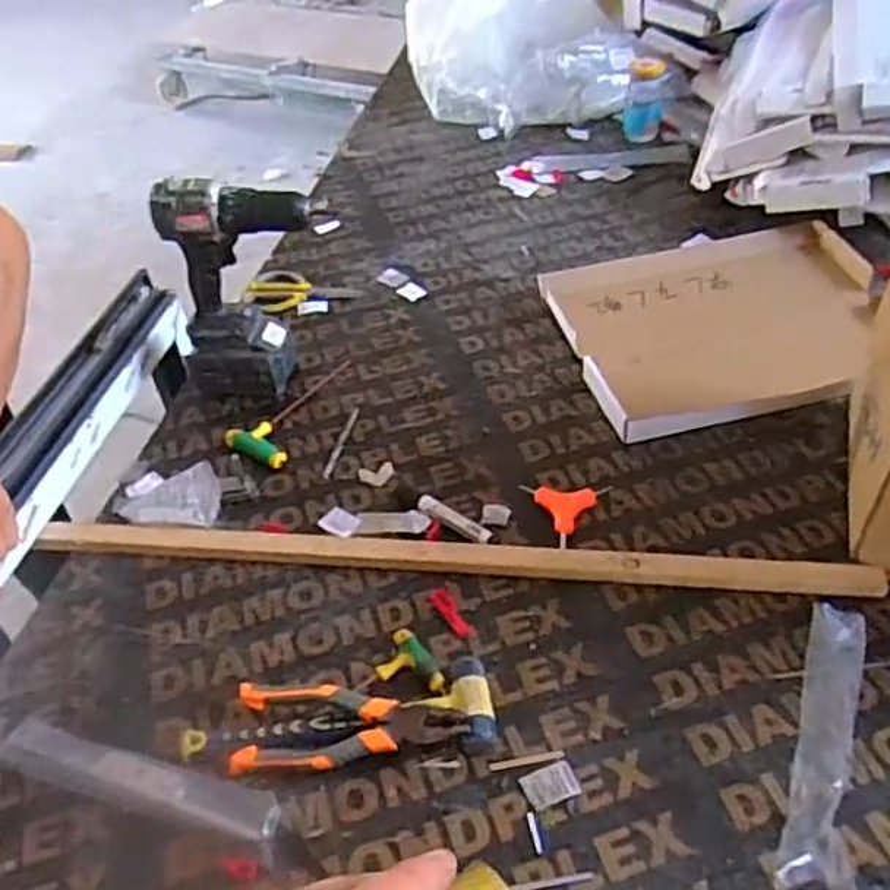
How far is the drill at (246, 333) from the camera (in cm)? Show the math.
Edge pixels: (240, 186), (240, 399)
Physical size across the line of sight ≈ 24.5 cm
Size in pixels = 399 - 186 = 213 px
Focal length ≈ 830 px
Depth = focal length × physical size / size in pixels = 830 × 24.5 / 213 = 95.5 cm
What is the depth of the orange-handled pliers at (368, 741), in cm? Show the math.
Edge pixels: (250, 708), (456, 711)
Physical size across the line of sight ≈ 17.0 cm
Size in pixels = √((456 - 250)² + (711 - 708)²) = 206 px
Depth = focal length × physical size / size in pixels = 830 × 17.0 / 206 = 68.5 cm
